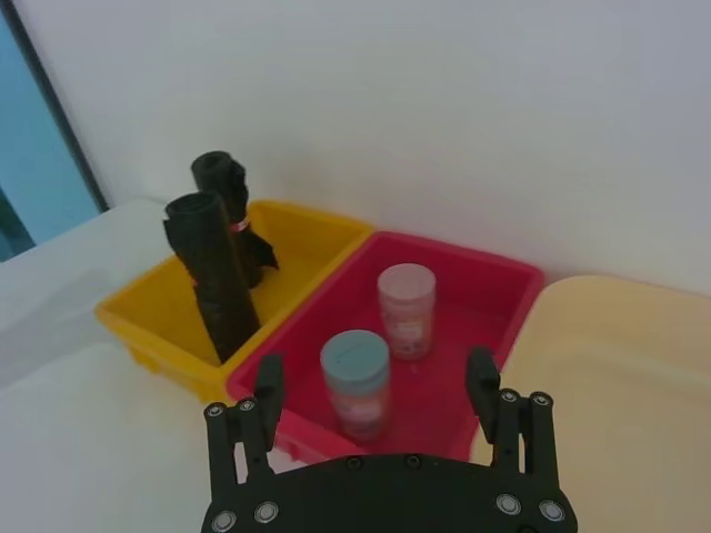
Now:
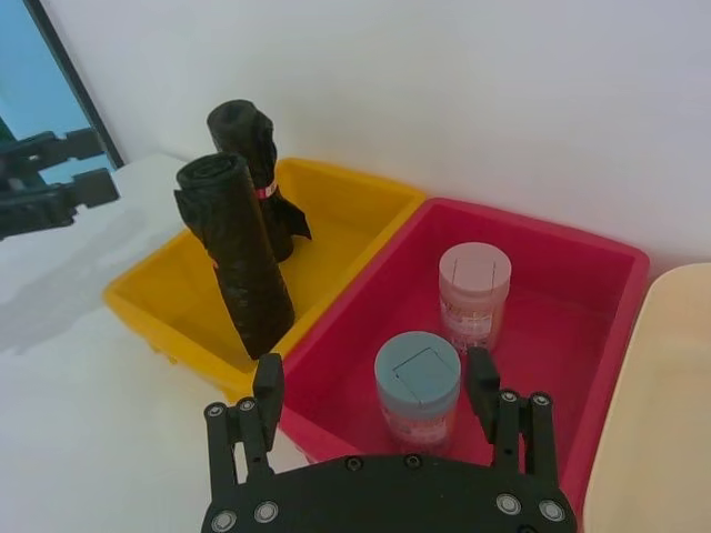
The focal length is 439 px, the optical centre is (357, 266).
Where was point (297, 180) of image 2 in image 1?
[266, 219]
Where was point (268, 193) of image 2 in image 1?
[241, 228]
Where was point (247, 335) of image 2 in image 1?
[219, 343]
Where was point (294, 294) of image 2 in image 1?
[262, 314]
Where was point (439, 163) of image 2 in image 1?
[382, 203]
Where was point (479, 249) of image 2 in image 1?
[410, 268]
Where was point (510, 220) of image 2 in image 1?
[439, 247]
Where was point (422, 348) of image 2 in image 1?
[359, 340]
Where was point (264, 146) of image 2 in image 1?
[238, 188]
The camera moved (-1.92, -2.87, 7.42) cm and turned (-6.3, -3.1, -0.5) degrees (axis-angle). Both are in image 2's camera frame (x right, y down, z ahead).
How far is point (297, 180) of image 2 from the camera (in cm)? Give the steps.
In image 1: (266, 219)
Lens distortion: small
Without the rotation = (266, 219) rotated by (6.3, 3.1, 0.5) degrees = (290, 169)
Parallax in y = 169 - 180 = -11 px
Pixels from centre = 169 - 266 = -97 px
Depth = (focal length × move down - pixels from centre × move ahead) / parallax = (439 × (-2.87) - (-97) × 7.42) / (-11) = (-1259.93 - (-719.74)) / (-11) = -540.19 / (-11) = 49.1 cm
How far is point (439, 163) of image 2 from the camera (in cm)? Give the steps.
In image 1: (382, 203)
Lens distortion: small
Without the rotation = (382, 203) rotated by (6.3, 3.1, 0.5) degrees = (408, 153)
Parallax in x = 408 - 439 = -31 px
Pixels from centre = 408 - 357 = 51 px
Depth = (focal length × move right - pixels from centre × move ahead) / parallax = (439 × (-1.92) - 51 × 7.42) / (-31) = (-842.88 - 378.42) / (-31) = -1221.3 / (-31) = 39.4 cm
